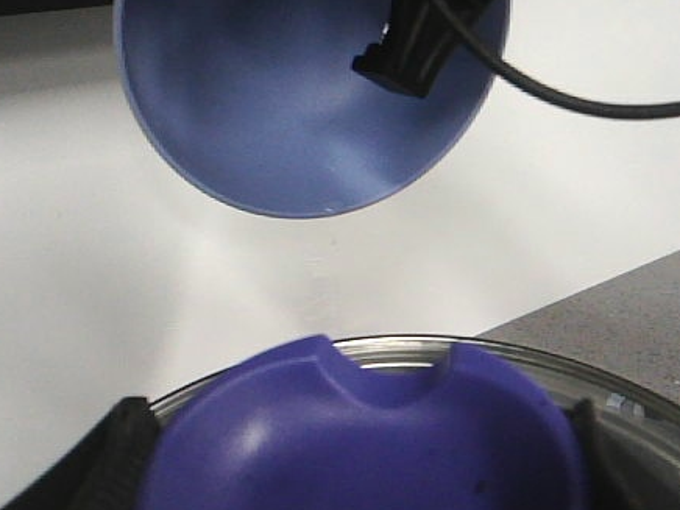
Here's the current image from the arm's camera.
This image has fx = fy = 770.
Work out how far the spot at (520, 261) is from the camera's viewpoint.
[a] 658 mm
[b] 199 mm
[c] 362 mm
[a]
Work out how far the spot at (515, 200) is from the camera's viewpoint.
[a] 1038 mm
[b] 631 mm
[b]
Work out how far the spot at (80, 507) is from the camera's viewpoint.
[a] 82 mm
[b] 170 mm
[a]
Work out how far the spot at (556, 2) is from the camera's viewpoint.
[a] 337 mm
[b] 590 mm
[b]
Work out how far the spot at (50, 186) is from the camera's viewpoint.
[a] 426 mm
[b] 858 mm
[a]
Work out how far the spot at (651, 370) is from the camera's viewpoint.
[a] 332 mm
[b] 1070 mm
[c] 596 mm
[c]
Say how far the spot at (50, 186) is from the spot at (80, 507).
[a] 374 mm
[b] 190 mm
[a]
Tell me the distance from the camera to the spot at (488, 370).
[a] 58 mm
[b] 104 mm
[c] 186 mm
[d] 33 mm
[b]
